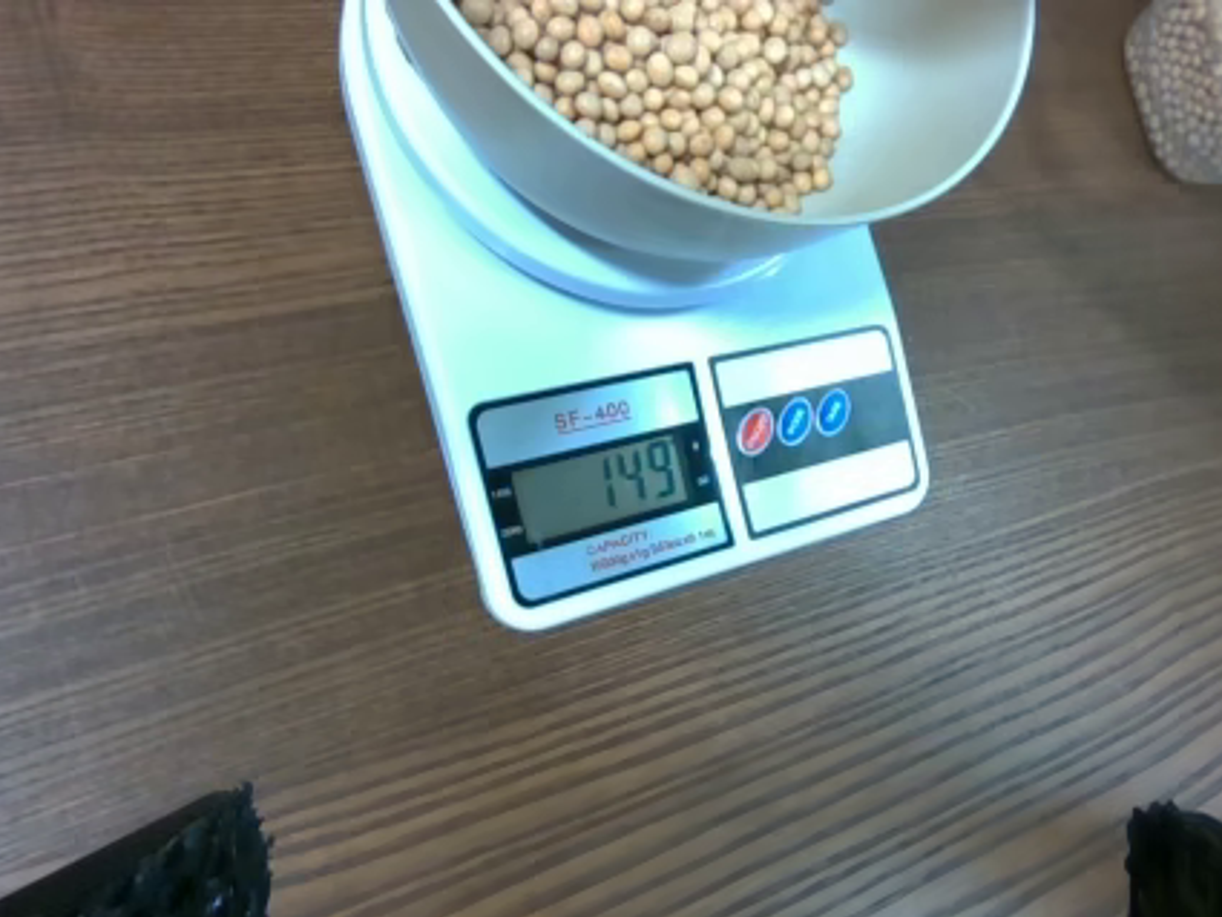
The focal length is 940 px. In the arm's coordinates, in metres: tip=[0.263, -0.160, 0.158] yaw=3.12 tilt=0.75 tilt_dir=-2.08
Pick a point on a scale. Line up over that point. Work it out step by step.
Scale: pixel (677, 406)
Where the gripper would land: (461, 753)
Offset right in the picture: about 0.052 m
Offset up in the picture: about 0.098 m
Picture right, in the arm's axes = (cos(yaw), sin(yaw)) = (cos(3.12), sin(3.12)) = (-1.000, 0.022)
Picture up, in the arm's axes = (-sin(yaw), cos(yaw)) = (-0.022, -1.000)
Move = offset right * picture right + offset up * picture up = 0.052 * (-1.000, 0.022) + 0.098 * (-0.022, -1.000) = (-0.054, -0.097) m
Target = tip + move = (0.263, -0.160) + (-0.054, -0.097) = (0.209, -0.257) m
Distance to move = sqrt((-0.054)^2 + (-0.097)^2) = 0.111 m
Lined up to begin with (within 0.02 m)? 0.111 >= 0.02, so no
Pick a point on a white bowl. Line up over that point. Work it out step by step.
White bowl: pixel (938, 53)
Where the gripper would land: (461, 753)
Offset right in the picture: about 0.107 m
Offset up in the picture: about 0.192 m
Picture right, in the arm's axes = (cos(yaw), sin(yaw)) = (cos(3.12), sin(3.12)) = (-1.000, 0.022)
Picture up, in the arm's axes = (-sin(yaw), cos(yaw)) = (-0.022, -1.000)
Move = offset right * picture right + offset up * picture up = 0.107 * (-1.000, 0.022) + 0.192 * (-0.022, -1.000) = (-0.111, -0.190) m
Target = tip + move = (0.263, -0.160) + (-0.111, -0.190) = (0.152, -0.350) m
Distance to move = sqrt((-0.111)^2 + (-0.190)^2) = 0.220 m
Lined up to begin with (within 0.02 m)? 0.220 >= 0.02, so no
